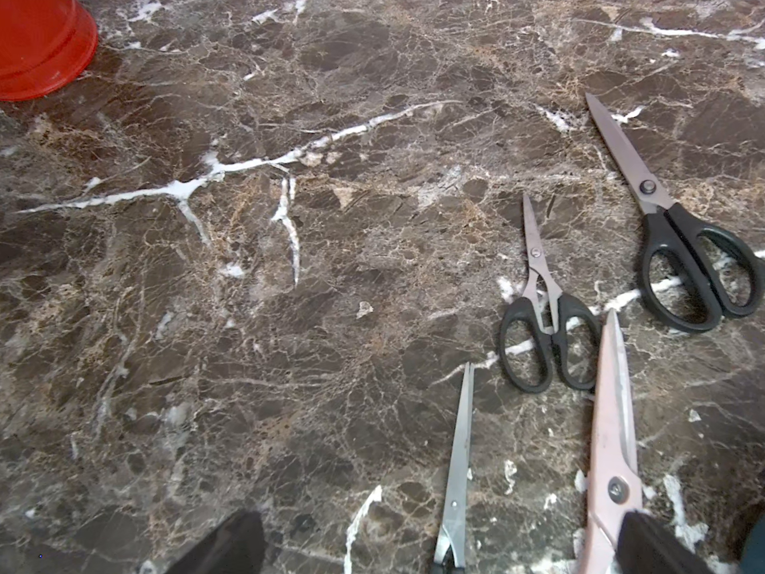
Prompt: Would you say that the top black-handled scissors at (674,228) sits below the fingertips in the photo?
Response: no

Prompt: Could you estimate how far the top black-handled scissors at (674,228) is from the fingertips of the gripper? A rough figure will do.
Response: 0.22 meters

